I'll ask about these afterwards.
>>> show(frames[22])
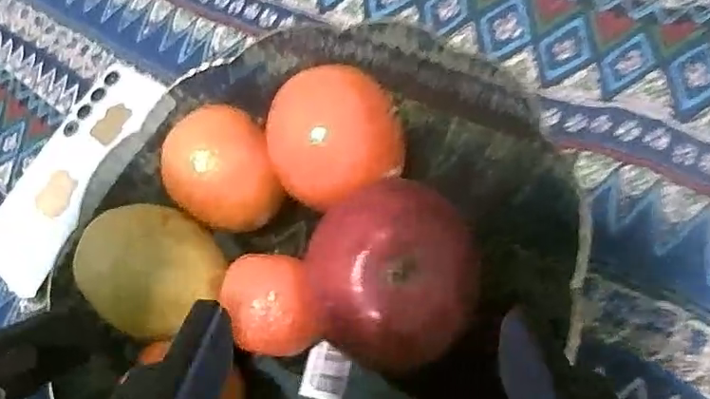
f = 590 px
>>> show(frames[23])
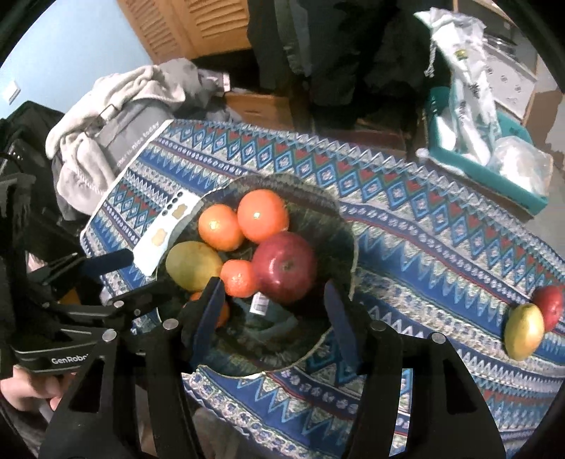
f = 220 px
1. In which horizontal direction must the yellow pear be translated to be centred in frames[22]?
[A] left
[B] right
[B] right
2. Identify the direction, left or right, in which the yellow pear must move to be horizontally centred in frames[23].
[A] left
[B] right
[B] right
